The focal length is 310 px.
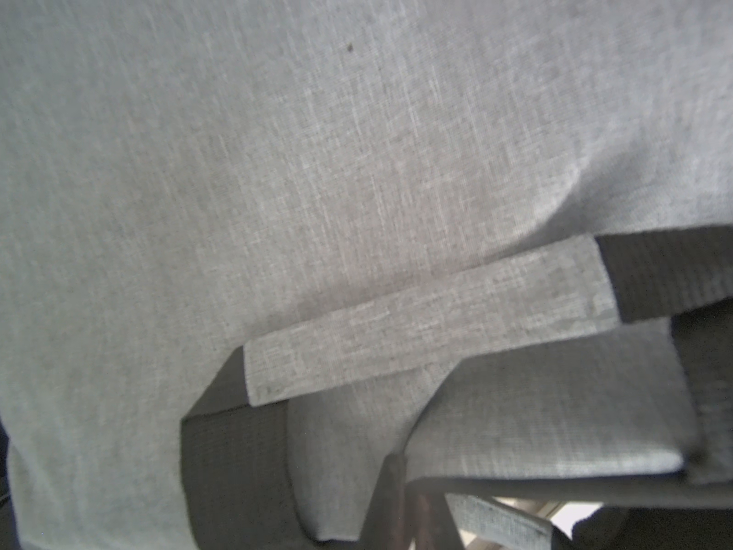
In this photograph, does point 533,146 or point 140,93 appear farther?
point 140,93

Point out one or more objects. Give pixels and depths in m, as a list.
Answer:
- handle [424,324]: 0.080 m

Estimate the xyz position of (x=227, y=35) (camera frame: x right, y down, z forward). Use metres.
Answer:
(-0.039, -0.064, 0.094)

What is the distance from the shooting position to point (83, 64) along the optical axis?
105 millimetres

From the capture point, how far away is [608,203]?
0.246ft

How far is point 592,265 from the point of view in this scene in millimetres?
66

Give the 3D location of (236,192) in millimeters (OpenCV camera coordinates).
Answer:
(-38, -23, 97)

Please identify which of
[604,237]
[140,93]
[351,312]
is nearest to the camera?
[604,237]

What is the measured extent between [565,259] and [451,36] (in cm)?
5.9

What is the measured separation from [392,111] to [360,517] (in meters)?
0.11

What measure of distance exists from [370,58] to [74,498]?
16.2 cm

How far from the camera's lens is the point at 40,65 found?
105 mm

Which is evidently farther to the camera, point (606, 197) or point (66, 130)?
point (66, 130)

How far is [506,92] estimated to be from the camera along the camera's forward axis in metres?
0.08

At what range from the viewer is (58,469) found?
113 mm

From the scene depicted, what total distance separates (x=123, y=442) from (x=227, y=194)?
0.277 feet

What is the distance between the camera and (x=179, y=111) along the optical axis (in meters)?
0.10

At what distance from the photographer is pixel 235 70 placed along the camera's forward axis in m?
0.10
